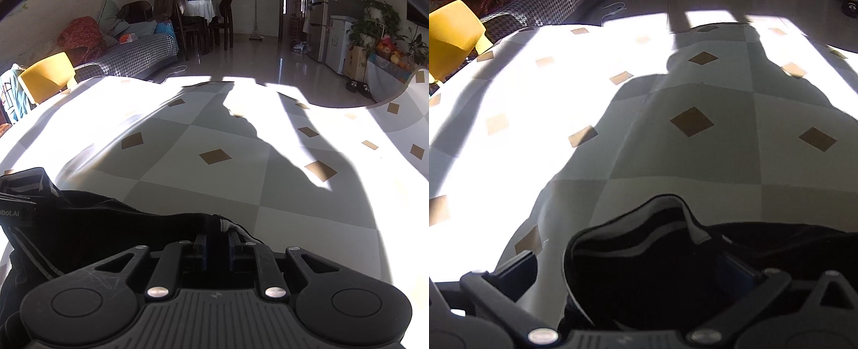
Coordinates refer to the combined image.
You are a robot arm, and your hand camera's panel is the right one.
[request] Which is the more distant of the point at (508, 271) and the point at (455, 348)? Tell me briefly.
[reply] The point at (508, 271) is further.
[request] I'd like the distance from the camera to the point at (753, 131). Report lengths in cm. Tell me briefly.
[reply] Close to 32.0 cm.
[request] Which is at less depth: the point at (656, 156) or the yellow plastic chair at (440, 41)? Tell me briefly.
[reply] The point at (656, 156), by the look of it.
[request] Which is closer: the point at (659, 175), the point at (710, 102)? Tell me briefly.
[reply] The point at (659, 175) is in front.
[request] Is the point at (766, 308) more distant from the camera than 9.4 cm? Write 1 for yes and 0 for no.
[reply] 0
